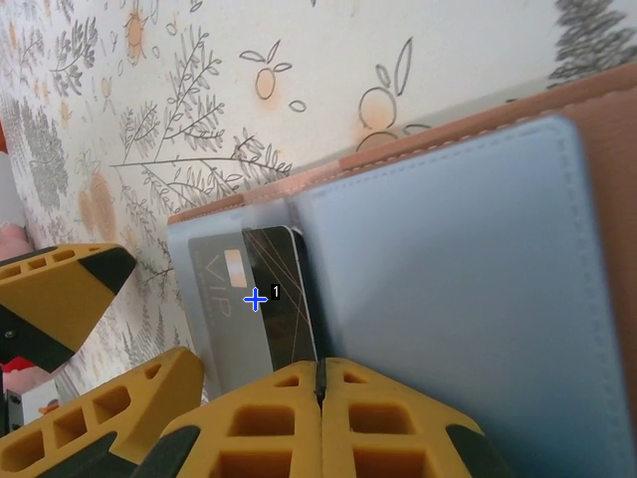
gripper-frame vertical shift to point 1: up: 0.9 centimeters
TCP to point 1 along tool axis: 2.2 centimeters
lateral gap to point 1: left: 1.8 centimeters
